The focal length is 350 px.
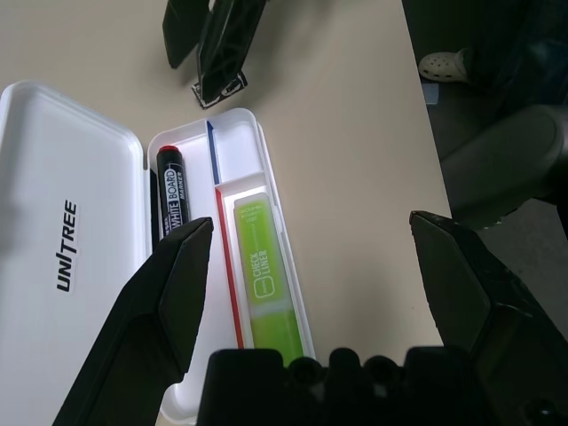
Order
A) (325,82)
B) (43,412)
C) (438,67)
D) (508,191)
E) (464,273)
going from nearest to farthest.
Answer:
(464,273)
(43,412)
(325,82)
(508,191)
(438,67)

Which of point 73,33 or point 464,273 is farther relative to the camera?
point 73,33

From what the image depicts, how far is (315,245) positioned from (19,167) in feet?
0.558

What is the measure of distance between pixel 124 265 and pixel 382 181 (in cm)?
17.5

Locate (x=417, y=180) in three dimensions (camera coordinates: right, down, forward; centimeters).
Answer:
(8.6, -2.3, 22.7)

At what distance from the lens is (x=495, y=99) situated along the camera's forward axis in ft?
3.720

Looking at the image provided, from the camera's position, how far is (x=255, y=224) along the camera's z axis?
22.1cm

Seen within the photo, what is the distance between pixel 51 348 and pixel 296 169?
177 millimetres

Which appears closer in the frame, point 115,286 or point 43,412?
point 43,412

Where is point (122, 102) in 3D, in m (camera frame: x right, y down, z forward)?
(-0.148, -0.103, 0.313)

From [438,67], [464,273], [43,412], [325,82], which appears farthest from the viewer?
[438,67]

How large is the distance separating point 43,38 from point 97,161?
270 mm

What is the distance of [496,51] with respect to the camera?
0.948 m

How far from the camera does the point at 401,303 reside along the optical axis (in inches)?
7.76

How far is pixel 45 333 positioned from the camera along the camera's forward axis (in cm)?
17.3

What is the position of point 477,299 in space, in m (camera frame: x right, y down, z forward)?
(0.044, 0.019, 0.080)

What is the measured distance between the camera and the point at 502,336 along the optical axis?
0.247 ft

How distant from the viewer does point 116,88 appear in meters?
0.323

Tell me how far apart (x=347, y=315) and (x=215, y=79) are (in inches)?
7.28

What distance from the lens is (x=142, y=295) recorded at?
8.3cm

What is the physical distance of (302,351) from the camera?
192mm

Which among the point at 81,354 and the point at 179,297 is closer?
the point at 179,297

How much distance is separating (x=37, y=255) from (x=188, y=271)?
0.419 feet
